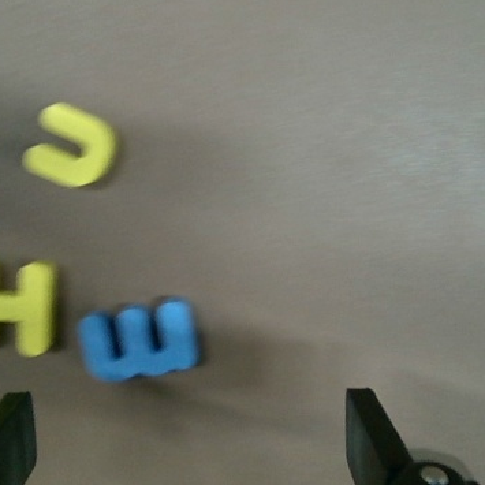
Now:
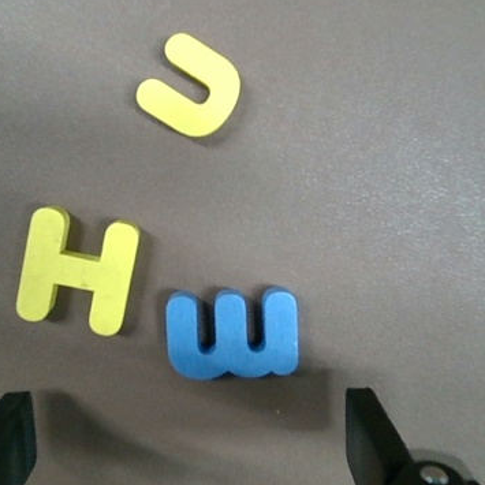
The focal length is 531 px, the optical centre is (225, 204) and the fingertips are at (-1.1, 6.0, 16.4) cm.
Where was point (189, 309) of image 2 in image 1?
[97, 327]
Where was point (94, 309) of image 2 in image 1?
[24, 335]
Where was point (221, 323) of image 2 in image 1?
[125, 335]
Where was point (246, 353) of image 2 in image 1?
[151, 355]
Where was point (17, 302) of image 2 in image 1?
out of view
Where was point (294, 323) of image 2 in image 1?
[189, 325]
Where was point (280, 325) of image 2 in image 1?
[176, 330]
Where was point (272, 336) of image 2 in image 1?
[171, 339]
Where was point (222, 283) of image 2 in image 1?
[128, 298]
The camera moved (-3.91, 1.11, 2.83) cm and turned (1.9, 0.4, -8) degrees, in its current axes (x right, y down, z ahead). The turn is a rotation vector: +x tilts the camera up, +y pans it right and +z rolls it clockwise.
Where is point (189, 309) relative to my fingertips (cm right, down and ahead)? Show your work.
Same point in image 1: (97, 327)
Lens distortion: small
Without the rotation = (97, 327) rotated by (-1.9, -0.4, 8) degrees = (75, 326)
Shift in x = 75 - 189 = -114 px
Pixels from centre = 75 - 225 = -150 px
Depth = (focal length × move right - pixels from centre × move ahead) / shift = (531 × (-3.91) - (-150) × 2.83) / (-114) = (-2076.21 - (-424.5)) / (-114) = -1651.71 / (-114) = 14.5 cm
Right of the camera = (x - centre x) × depth / focal length = (189 - 225) × 14.5 / 531 = -1.0 cm
Down from the camera = (y - centre y) × depth / focal length = (309 - 204) × 14.5 / 531 = 2.9 cm
From the fingertips = (right, down, depth) - fingertips = (-1.0, 2.9, 14.5) - (-1.1, 6.0, 16.4) = (0.1, -3.1, -1.9) cm
If I closed now, would that point be between the fingertips? no
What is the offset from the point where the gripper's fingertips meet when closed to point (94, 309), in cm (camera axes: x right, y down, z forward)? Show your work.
Same point in image 1: (24, 335)
Lens distortion: small
Without the rotation = (24, 335) rotated by (-1.9, -0.4, 8) degrees = (0, 324)
Shift in x = 0 - 94 = -94 px
Pixels from centre = 0 - 225 = -225 px
Depth = (focal length × move right - pixels from centre × move ahead) / shift = (531 × (-3.91) - (-225) × 2.83) / (-94) = (-2076.21 - (-636.75)) / (-94) = -1439.46 / (-94) = 15.3 cm
Right of the camera = (x - centre x) × depth / focal length = (94 - 225) × 15.3 / 531 = -3.8 cm
Down from the camera = (y - centre y) × depth / focal length = (309 - 204) × 15.3 / 531 = 3.0 cm
From the fingertips = (right, down, depth) - fingertips = (-3.8, 3.0, 15.3) - (-1.1, 6.0, 16.4) = (-2.7, -3.0, -1.1) cm
If I closed now, would that point be between the fingertips? no
